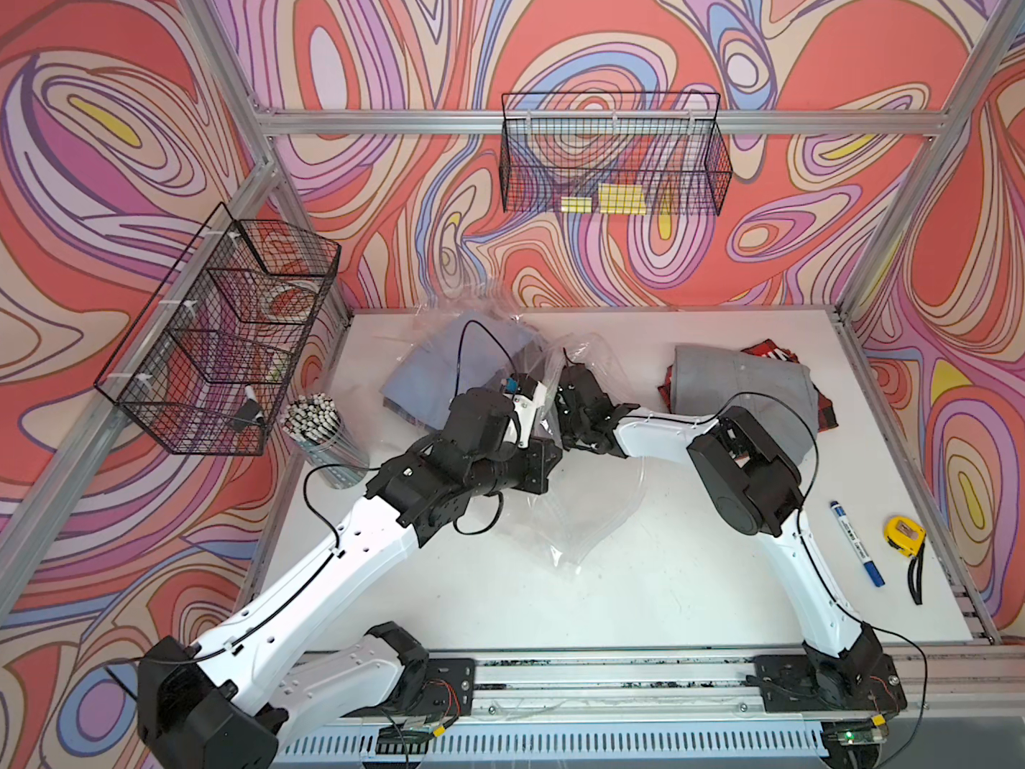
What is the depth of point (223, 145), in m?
0.851
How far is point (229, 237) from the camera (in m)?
0.810
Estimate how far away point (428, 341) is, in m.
1.029
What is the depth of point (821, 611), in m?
0.633
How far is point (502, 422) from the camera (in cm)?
57.3
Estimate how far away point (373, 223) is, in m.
1.094
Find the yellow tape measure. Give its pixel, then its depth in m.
(901, 533), 0.869 m
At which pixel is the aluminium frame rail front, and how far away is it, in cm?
(966, 684), 76.9 cm
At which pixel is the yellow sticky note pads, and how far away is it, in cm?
(612, 201), 84.7 cm
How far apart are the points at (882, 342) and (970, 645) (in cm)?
58.4
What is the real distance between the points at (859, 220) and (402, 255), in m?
0.974
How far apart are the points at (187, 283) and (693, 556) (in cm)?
86.6
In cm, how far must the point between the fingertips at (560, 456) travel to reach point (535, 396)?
11.5
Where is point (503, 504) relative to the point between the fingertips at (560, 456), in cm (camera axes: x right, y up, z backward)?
-6.9, -4.5, 9.0
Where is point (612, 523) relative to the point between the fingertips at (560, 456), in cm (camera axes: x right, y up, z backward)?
8.0, -12.0, -7.6
